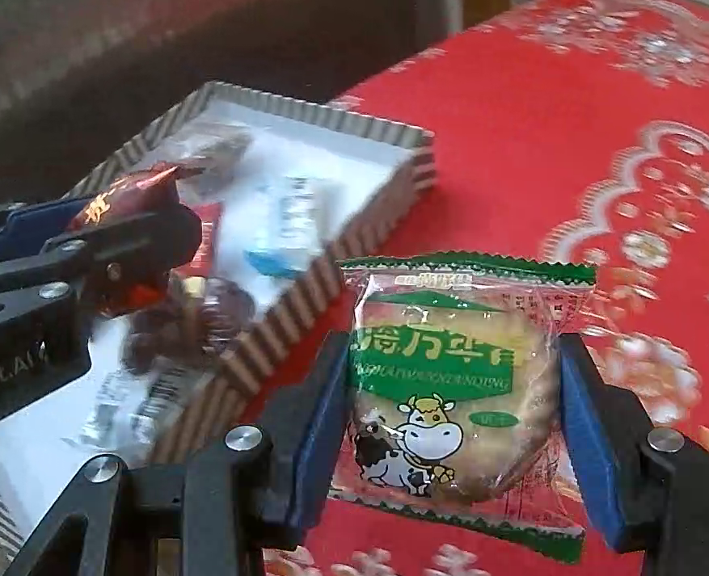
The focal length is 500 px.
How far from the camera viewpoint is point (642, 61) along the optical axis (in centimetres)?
35.7

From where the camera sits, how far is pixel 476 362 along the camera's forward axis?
105mm

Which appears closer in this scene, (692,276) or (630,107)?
(692,276)

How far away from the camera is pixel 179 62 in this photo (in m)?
0.489

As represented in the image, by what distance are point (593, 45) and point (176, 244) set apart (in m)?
0.423

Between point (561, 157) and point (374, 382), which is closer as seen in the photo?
point (374, 382)

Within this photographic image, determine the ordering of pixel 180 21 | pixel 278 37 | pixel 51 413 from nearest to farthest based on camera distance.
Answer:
pixel 51 413
pixel 180 21
pixel 278 37

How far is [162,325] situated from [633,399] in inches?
7.75

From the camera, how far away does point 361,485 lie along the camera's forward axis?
0.353ft

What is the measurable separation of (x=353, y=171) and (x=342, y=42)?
1.253ft

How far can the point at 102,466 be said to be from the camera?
0.076 metres

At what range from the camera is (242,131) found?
32.5cm

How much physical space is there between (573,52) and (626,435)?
0.416 meters

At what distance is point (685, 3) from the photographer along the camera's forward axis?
1.416 feet

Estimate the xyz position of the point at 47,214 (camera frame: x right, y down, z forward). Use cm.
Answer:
(-10.5, -2.0, 14.3)

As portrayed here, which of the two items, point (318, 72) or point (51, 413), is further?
point (318, 72)

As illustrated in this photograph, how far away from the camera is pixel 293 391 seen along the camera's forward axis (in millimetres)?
100

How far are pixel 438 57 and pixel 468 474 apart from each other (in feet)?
1.319

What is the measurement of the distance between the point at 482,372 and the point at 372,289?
34mm

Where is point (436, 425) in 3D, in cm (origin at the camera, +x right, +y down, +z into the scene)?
(1.7, 2.9, 10.2)

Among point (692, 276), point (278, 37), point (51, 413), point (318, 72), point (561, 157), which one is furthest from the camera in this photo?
point (318, 72)

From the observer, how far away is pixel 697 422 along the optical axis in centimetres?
17.5

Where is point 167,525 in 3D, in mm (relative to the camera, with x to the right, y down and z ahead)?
(-33, 41, 74)
